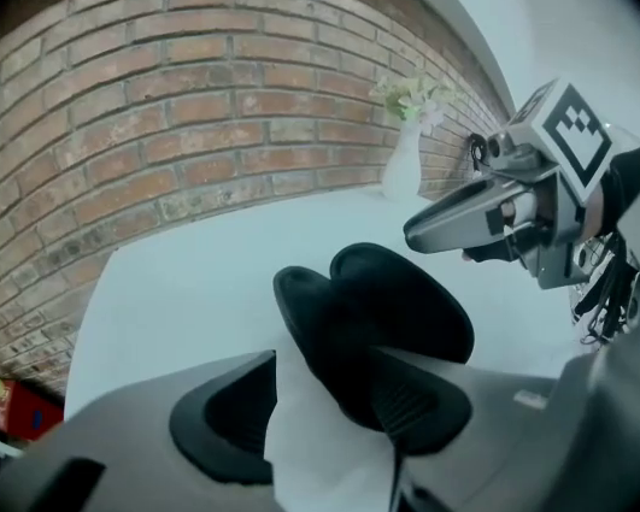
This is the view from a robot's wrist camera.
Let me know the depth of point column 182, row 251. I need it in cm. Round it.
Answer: 26
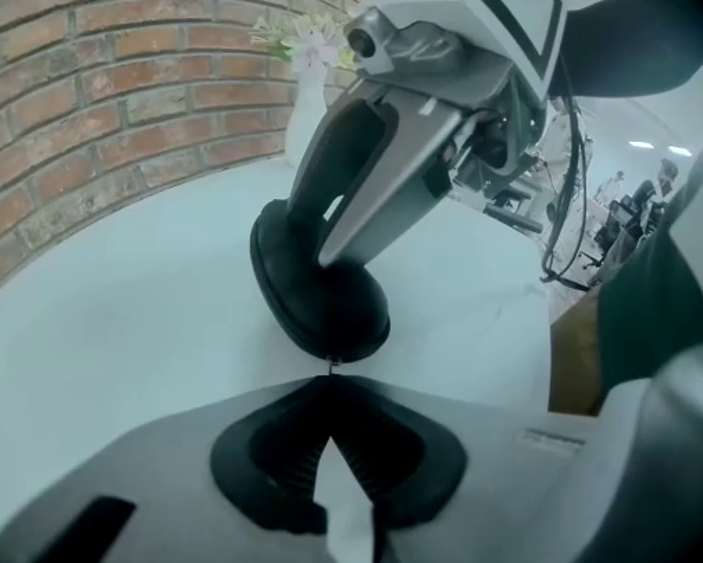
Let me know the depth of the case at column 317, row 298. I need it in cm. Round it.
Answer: 11
